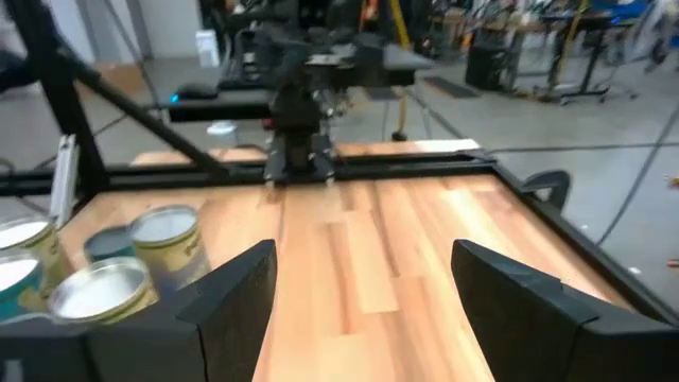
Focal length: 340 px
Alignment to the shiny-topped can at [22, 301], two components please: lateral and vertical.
left: 0.272 m / down: 0.128 m
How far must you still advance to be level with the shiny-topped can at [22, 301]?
0.136 m
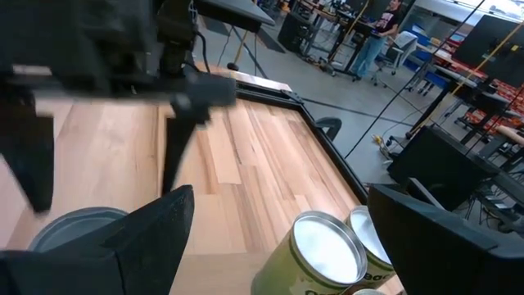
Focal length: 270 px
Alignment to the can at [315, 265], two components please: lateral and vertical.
right: 0.030 m / down: 0.094 m
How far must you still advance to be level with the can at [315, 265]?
0.058 m
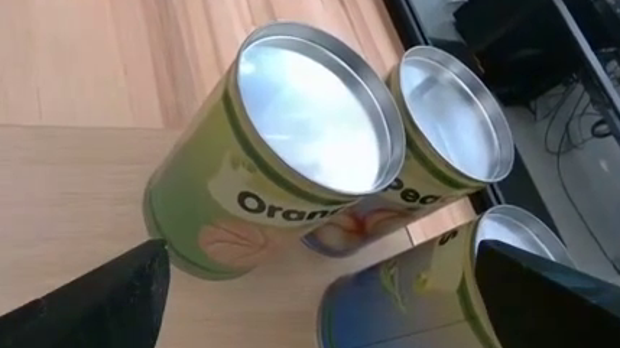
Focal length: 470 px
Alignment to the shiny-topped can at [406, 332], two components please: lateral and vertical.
right: 0.037 m / down: 0.067 m
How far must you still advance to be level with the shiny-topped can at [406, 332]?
0.055 m
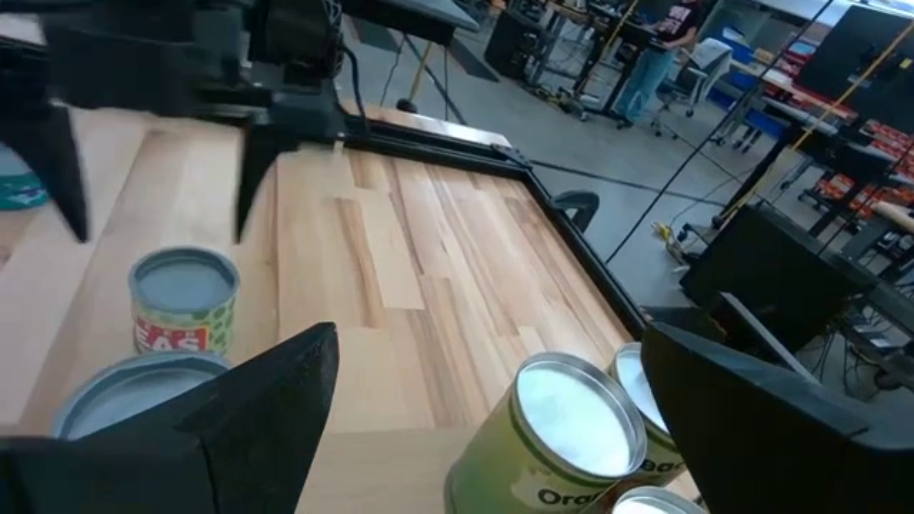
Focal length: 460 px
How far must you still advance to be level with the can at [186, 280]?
0.189 m
